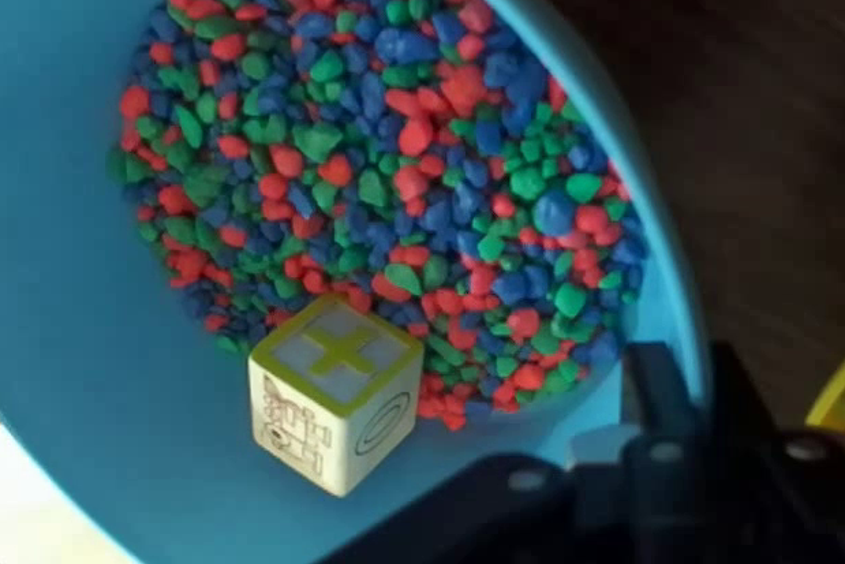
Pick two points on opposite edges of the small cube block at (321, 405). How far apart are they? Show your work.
Physical size ≈ 4.2 cm
Endpoints: (283, 461), (380, 321)
Apparent size = √((380 - 283)² + (461 - 321)²) = 170 px
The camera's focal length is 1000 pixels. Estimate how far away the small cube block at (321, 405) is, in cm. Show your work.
Depth = focal length · physical size / apparent size = 1000 · 4.2 / 170 = 24.7 cm
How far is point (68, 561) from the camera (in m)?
0.421
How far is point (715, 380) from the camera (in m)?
0.152
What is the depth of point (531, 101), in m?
0.216
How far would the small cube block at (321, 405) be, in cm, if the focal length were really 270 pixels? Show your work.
Depth = focal length · physical size / apparent size = 270 · 4.2 / 170 = 6.7 cm
